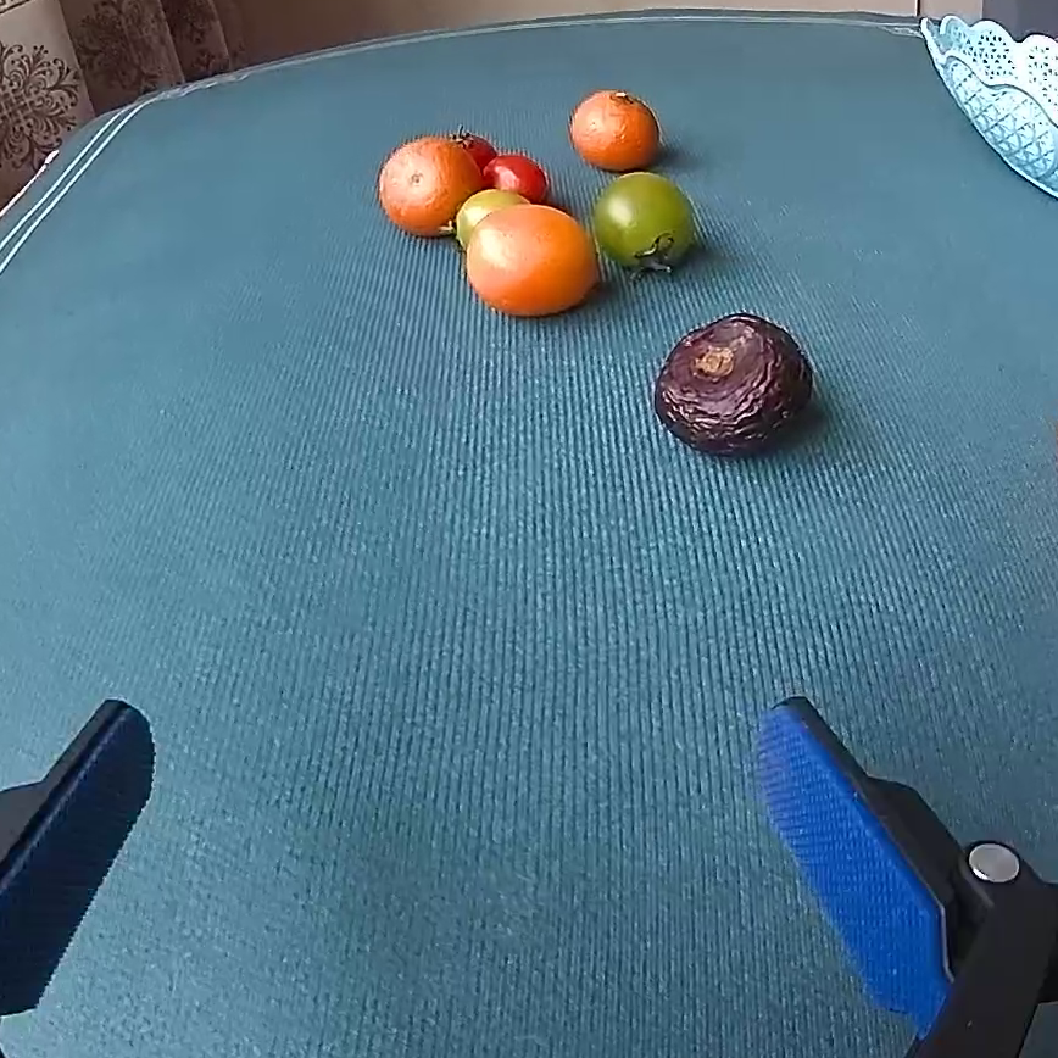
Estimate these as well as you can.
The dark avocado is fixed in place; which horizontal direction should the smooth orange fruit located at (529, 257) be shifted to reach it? right
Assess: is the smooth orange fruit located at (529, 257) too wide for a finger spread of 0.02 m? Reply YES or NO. YES
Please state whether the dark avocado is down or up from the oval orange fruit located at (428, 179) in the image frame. down
